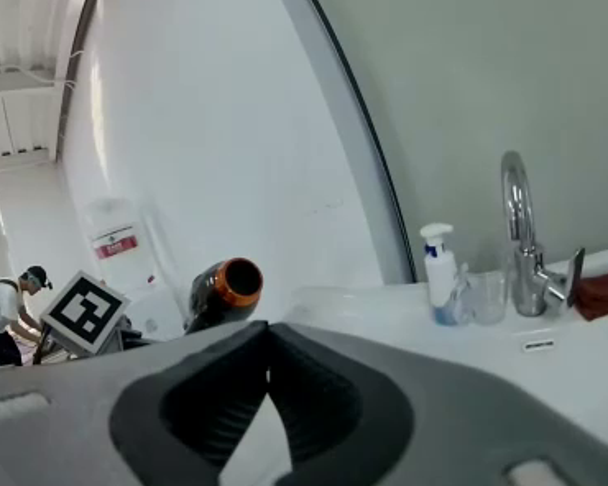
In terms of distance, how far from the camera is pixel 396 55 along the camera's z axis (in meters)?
0.471

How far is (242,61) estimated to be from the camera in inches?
19.90

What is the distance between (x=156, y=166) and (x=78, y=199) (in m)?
2.585

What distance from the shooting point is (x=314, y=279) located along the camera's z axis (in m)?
0.624

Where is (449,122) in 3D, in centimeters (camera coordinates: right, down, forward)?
(32.8, -25.0, 47.8)

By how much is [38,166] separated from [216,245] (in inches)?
149.50

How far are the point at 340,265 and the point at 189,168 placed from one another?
59.2cm

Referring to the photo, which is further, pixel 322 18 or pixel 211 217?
pixel 211 217

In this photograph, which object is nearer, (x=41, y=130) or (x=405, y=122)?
(x=405, y=122)

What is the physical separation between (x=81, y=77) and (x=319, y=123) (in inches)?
88.30

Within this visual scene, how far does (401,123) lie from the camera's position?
20.94 inches

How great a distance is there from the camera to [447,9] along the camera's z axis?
1.214 ft

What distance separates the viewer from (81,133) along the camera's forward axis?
1529 mm

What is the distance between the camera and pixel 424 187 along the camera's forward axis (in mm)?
560

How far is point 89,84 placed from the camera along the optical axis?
3.785 feet

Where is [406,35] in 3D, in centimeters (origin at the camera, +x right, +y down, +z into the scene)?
(25.5, -45.7, 43.9)

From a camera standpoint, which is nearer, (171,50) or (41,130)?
(171,50)

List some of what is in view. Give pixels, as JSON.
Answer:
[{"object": "hair dryer", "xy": [221, 288]}]
